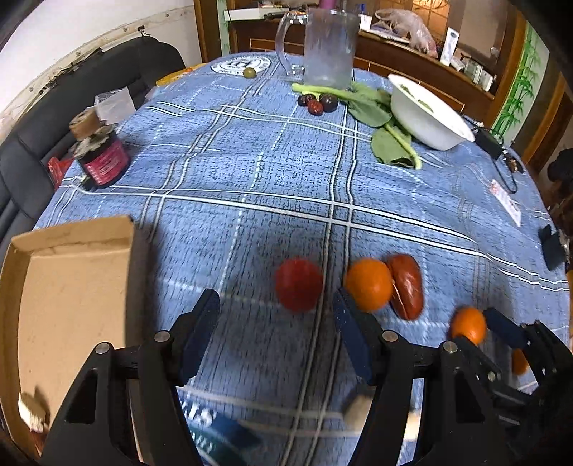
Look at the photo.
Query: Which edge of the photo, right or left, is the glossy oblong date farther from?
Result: left
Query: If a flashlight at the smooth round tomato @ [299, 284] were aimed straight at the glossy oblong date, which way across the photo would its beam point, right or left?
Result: right
